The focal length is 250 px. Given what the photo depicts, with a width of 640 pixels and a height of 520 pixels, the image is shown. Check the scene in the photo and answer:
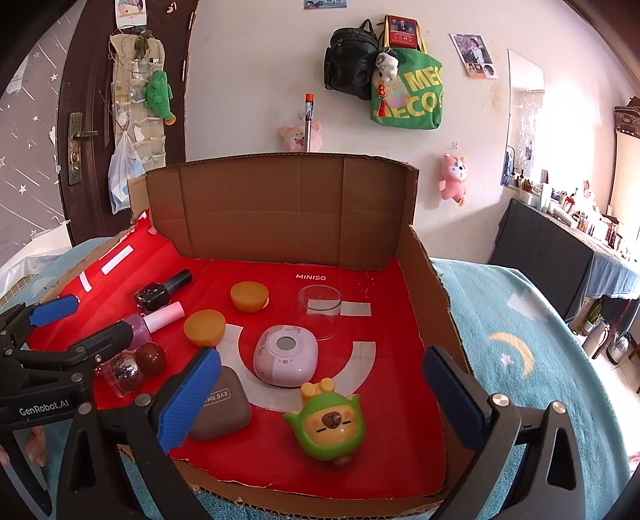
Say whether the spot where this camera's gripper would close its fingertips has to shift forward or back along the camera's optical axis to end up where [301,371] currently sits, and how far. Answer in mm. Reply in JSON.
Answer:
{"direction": "forward", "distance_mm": 24}

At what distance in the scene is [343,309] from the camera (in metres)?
0.24

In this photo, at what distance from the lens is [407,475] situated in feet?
0.33

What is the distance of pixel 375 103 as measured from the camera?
79.4 centimetres

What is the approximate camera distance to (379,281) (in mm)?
279

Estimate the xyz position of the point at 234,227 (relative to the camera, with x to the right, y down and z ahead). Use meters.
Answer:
(-0.109, -0.063, 0.290)

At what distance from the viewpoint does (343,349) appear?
196 mm

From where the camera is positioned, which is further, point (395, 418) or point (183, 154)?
point (183, 154)

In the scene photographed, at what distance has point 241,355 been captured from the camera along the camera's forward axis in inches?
7.19

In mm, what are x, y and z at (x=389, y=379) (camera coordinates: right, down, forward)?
(51, 76, 166)

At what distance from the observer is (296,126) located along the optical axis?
0.97 metres

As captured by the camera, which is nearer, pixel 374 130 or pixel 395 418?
pixel 395 418

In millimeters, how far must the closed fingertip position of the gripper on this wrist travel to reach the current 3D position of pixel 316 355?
43

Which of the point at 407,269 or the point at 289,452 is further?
the point at 407,269

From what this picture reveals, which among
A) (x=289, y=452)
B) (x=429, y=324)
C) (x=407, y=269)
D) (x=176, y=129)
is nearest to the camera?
(x=289, y=452)

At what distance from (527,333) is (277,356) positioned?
0.905 ft

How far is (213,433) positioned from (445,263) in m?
0.36

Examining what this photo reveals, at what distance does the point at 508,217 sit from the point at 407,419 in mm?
1410

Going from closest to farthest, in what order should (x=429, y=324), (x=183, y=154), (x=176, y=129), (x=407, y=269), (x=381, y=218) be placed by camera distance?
(x=429, y=324), (x=407, y=269), (x=381, y=218), (x=176, y=129), (x=183, y=154)

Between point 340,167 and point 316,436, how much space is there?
0.24 metres

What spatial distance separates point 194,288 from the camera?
0.841ft

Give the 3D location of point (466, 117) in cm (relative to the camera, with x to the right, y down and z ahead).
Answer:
(71.7, -79.0, 85.3)

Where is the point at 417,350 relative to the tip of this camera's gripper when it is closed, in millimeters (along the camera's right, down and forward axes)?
(70, 17, 35)

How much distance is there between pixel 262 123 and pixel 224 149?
24.3cm

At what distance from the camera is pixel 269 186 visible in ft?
0.85

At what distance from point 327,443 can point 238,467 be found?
0.06m

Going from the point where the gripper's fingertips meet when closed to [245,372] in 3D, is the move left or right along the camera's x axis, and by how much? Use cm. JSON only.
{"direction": "left", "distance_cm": 5.8}
